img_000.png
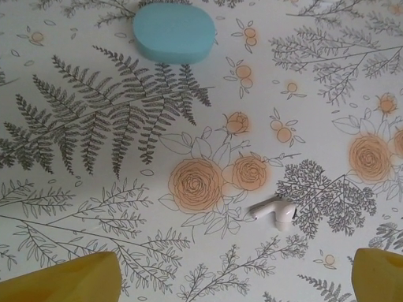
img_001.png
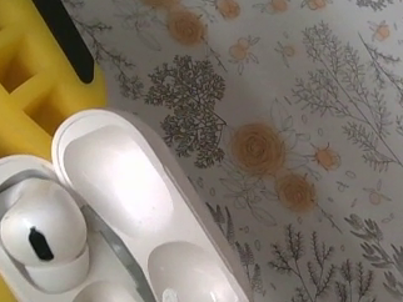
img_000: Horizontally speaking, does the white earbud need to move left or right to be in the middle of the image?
left
